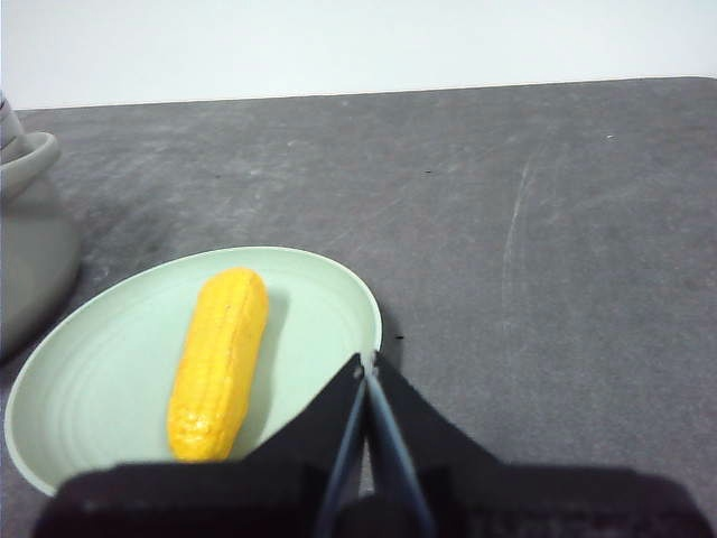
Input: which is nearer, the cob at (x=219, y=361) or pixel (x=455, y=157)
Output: cob at (x=219, y=361)
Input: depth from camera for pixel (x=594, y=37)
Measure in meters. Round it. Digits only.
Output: 0.67
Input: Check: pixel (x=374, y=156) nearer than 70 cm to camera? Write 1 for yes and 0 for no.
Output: 1
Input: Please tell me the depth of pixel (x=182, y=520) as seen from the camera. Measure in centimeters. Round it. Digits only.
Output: 5
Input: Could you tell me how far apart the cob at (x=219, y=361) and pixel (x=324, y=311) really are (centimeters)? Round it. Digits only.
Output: 9
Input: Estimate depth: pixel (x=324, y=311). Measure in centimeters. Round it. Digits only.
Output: 33
